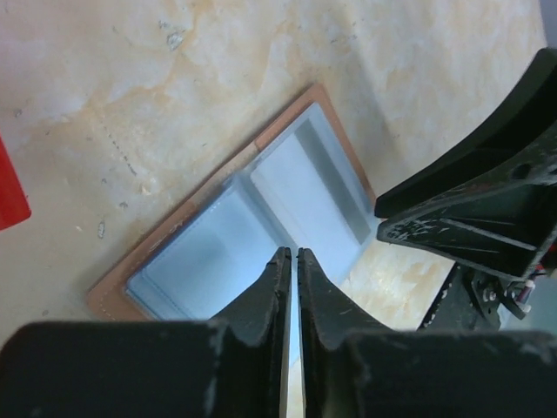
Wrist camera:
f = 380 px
<question>In terms of distance to the camera, which is greater: the spot at pixel (108, 287) or the spot at pixel (533, 50)?</question>
<answer>the spot at pixel (533, 50)</answer>
<question>In terms of distance to the camera, which is greater: the spot at pixel (164, 118) or the spot at pixel (253, 310)?</question>
<answer>the spot at pixel (164, 118)</answer>
<question>Give me the range from the camera to the spot at pixel (380, 230). Answer in cm.</question>
<answer>roughly 20.8 centimetres</answer>
<question>Give me the range from the camera to the spot at pixel (552, 120). Answer in cm.</question>
<answer>roughly 18.4 centimetres</answer>
